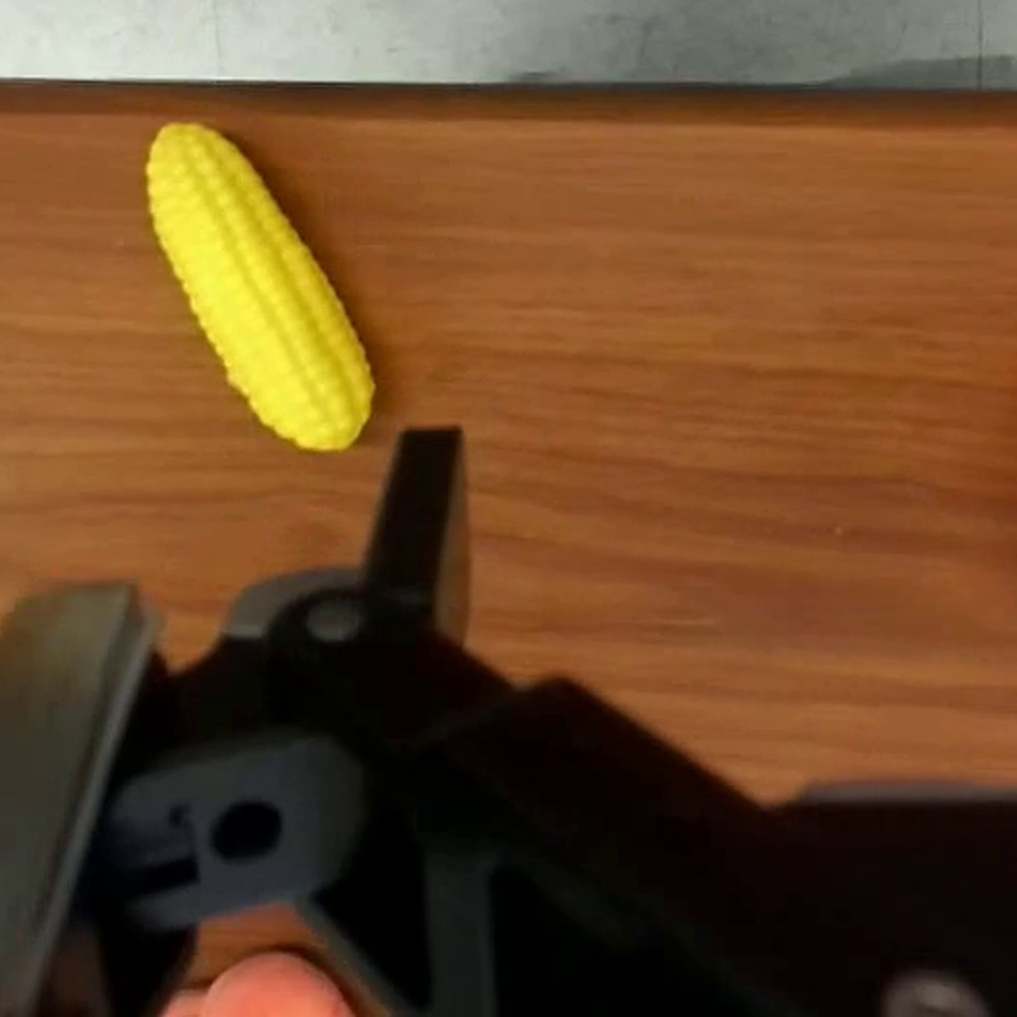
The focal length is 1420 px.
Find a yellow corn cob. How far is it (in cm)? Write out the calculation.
Position in the image: (261, 288)
Edges: (167, 125), (344, 449)
Size in pixels = sqrt((344 - 167)^2 + (449 - 125)^2) = 369 px
True size: about 9.3 cm
Depth = focal length * true size / size in pixels = 1420 * 9.3 / 369 = 35.8 cm
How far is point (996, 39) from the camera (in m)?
1.032
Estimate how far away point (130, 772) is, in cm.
10.0
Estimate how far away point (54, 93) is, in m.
0.391
